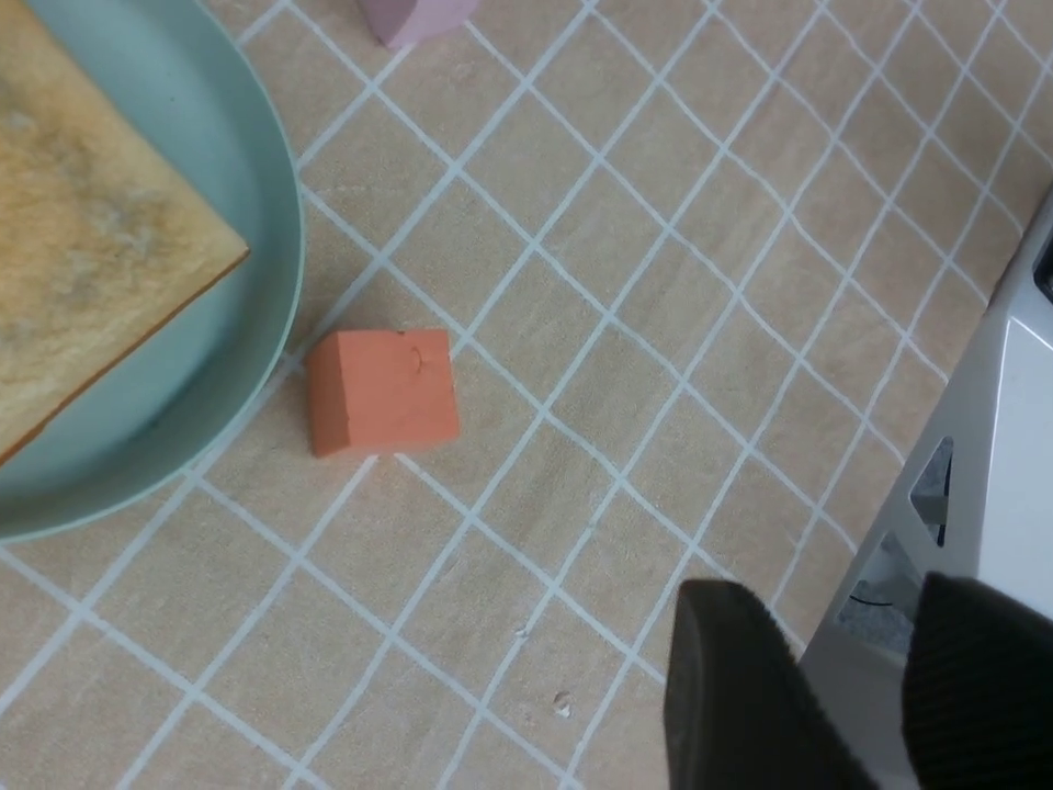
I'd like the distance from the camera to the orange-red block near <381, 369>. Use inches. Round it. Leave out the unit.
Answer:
12
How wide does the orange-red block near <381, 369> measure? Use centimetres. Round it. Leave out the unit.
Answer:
5
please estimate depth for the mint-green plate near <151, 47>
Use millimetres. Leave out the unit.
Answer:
311
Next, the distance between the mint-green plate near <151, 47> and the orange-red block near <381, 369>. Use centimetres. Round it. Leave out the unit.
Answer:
13
